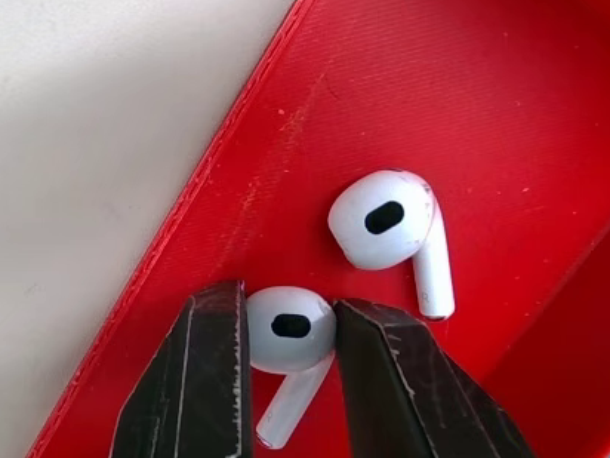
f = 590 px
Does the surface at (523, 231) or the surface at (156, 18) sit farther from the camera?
the surface at (523, 231)
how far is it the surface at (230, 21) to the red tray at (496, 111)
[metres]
0.047 m
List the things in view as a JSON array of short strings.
["white earbud held between gripper fingers", "white earbud lying on the red surface", "dark gripper fingers", "red surface with a raised edge", "pale surface"]
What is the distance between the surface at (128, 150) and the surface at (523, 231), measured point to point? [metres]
0.073 m
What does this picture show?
Two dark gripper fingers are closed around a white earbud, with another white earbud lying nearby on a red surface.
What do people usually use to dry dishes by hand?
A dish towel
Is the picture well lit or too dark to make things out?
Well lit
